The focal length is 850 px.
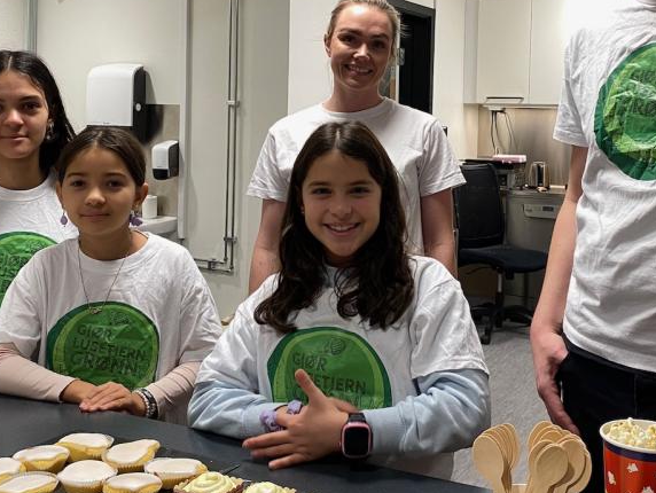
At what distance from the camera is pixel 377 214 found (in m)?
1.55

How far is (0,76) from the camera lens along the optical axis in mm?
1884

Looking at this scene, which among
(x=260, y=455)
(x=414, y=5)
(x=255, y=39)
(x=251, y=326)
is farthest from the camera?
(x=414, y=5)

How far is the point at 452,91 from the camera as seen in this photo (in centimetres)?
596

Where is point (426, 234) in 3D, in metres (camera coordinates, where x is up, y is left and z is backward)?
(0.03, -0.25, -2.19)

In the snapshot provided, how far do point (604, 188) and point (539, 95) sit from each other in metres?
4.64

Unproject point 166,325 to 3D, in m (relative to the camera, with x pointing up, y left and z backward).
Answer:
(-0.16, 0.33, -1.79)

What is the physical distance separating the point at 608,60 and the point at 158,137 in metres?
3.33

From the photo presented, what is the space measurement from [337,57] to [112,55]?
8.67 feet

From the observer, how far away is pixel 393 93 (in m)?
5.38

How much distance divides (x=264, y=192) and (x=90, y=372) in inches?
27.5

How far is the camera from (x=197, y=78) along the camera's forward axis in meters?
4.36

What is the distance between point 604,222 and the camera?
1.44 meters

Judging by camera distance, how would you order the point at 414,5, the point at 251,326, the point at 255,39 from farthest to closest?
the point at 414,5 > the point at 255,39 > the point at 251,326

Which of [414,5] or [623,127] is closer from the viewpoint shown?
[623,127]

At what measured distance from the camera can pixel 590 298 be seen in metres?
1.47

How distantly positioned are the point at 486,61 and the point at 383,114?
4125 mm

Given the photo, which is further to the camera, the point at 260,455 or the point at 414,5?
the point at 414,5

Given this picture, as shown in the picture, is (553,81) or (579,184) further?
(553,81)

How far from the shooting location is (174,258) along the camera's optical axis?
182cm

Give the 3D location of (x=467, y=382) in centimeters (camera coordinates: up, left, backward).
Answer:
(-22, -23, -141)

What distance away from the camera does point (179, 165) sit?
4.43 m

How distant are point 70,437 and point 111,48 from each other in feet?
11.4
